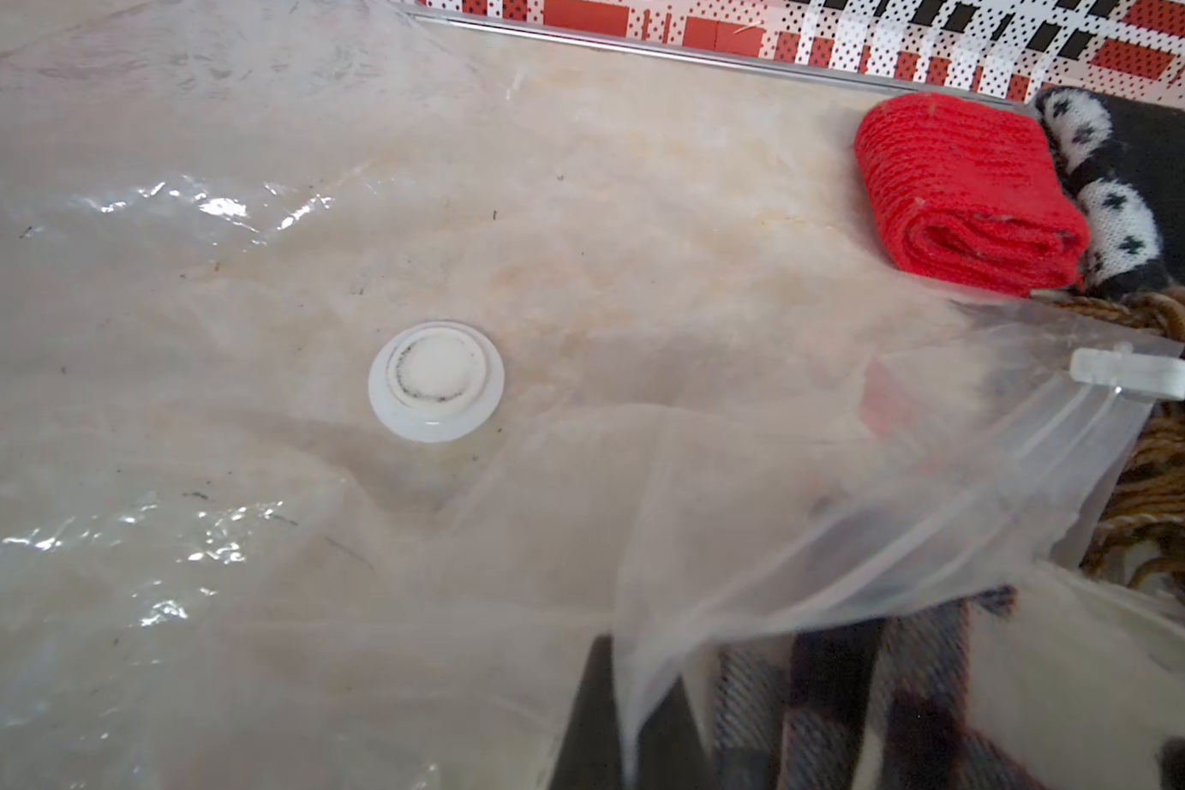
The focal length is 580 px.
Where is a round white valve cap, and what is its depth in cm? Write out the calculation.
Position in the image: (437, 370)
Edges: (368, 382), (503, 382)
Span in pixels = 503 − 368 = 135 px
Real span ≈ 5.6 cm
Distance from the camera = focal length × real span / span in pixels = 580 × 5.6 / 135 = 24.1 cm
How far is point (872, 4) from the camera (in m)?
0.467
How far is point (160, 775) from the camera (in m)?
0.166
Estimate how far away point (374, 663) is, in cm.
19.1
